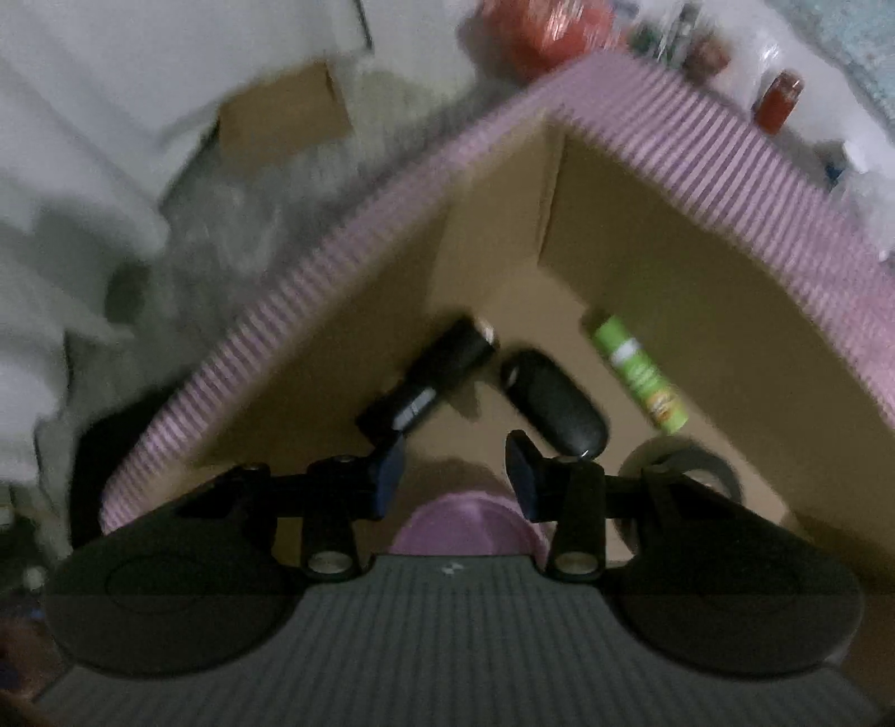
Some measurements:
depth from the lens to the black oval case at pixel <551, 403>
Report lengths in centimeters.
That's 20.3 centimeters.
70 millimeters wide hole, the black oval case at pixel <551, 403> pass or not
Yes
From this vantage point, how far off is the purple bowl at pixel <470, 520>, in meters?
Maybe 0.198 meters.
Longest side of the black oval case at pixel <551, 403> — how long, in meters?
Best guess, 0.071 meters.
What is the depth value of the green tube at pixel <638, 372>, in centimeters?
I'd estimate 21.5 centimeters.
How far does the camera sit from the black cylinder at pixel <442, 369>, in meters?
0.207 meters or so.
